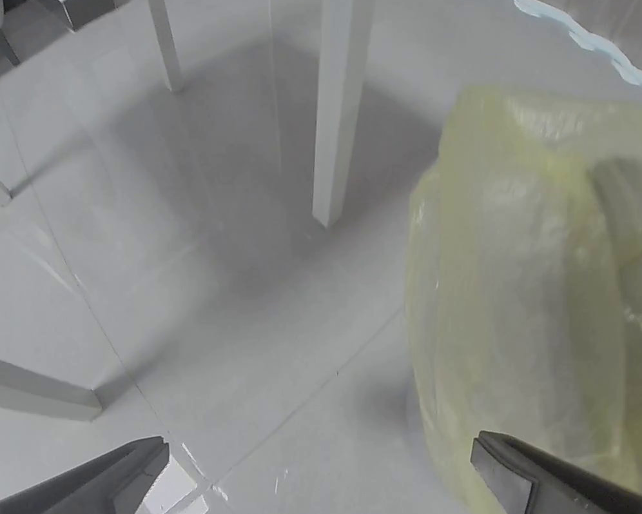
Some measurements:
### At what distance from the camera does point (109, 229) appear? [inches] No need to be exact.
15 inches

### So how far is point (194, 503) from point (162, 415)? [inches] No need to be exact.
3 inches

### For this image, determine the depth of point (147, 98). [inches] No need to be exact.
20 inches

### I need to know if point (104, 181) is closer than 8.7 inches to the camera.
no

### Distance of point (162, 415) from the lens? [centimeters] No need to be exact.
28 centimeters

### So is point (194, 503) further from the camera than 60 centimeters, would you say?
no

